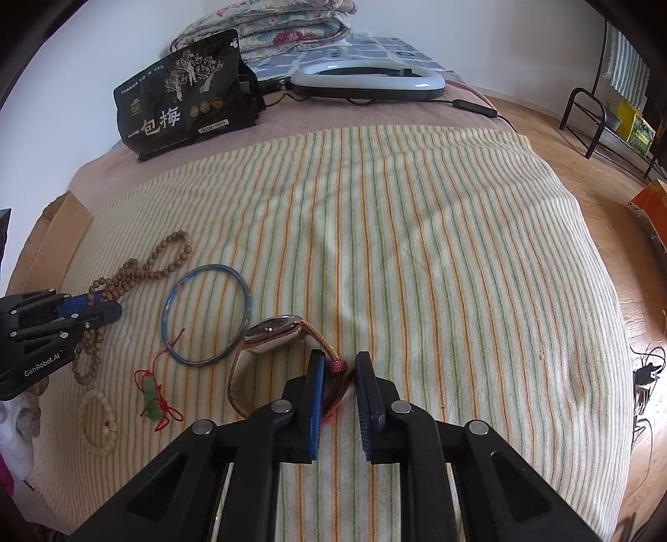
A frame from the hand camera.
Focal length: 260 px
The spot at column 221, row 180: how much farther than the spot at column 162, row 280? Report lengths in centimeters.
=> 4.7 cm
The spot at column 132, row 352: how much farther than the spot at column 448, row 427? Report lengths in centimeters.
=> 7.1 cm
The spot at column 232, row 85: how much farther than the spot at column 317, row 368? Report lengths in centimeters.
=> 11.8 cm
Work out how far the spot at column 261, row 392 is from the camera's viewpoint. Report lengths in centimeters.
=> 12.7 cm
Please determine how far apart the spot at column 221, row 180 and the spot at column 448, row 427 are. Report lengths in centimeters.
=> 25.5 cm
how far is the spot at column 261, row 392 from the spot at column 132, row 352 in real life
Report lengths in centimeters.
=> 11.2 cm
